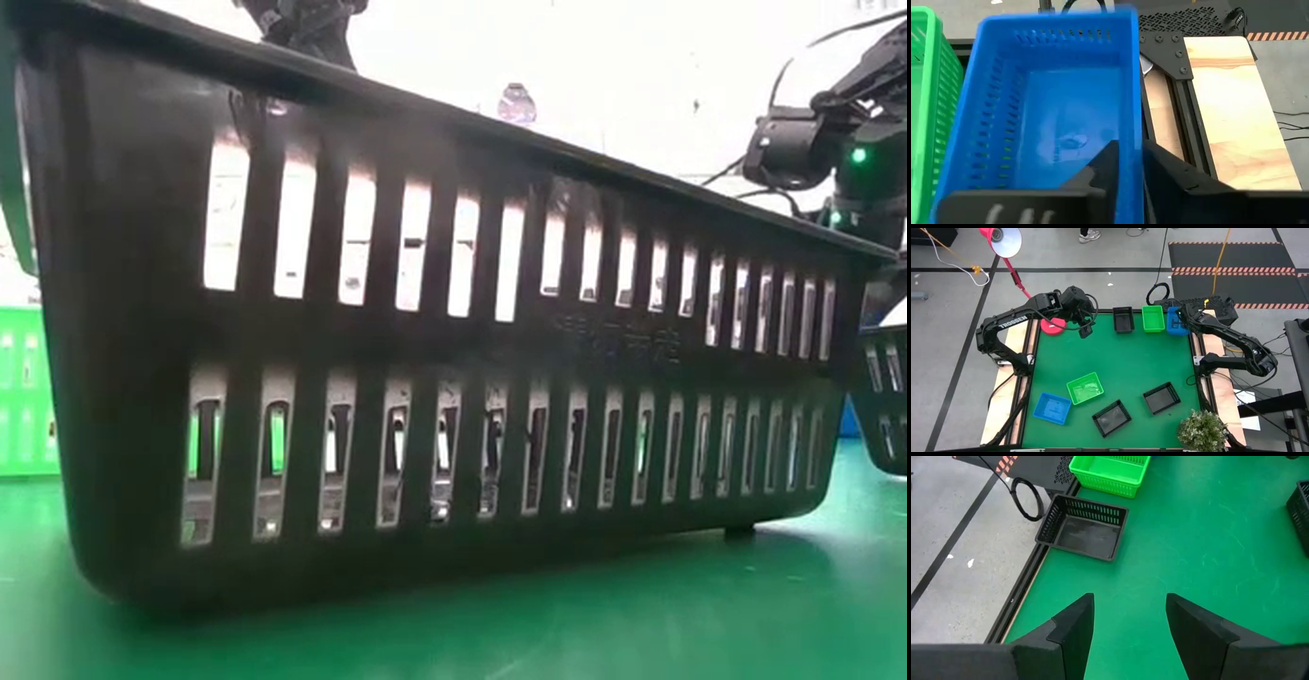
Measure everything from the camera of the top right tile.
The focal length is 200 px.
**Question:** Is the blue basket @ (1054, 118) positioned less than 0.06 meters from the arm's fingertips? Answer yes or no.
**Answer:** No

